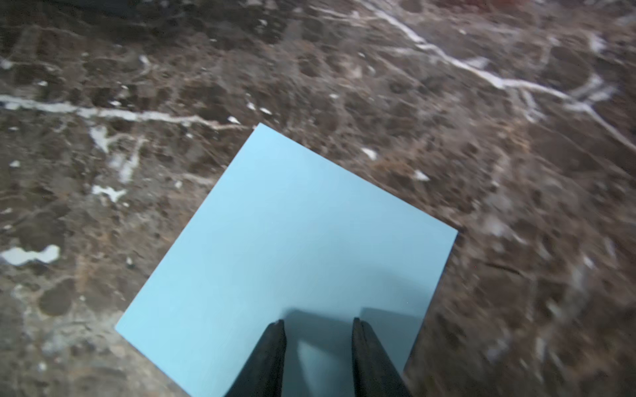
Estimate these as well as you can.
How much do the fingers need to go left or right to get in line with the blue paper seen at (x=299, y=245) in millimetres? Answer: left 9 millimeters
Tell me whether the jaws would still fall short of the blue paper once pushed 63 millimeters along their axis. Answer: no
How far vertically does the blue paper sit from the gripper's forward line, in the gripper's own frame in millimetres? Answer: up 20 millimeters
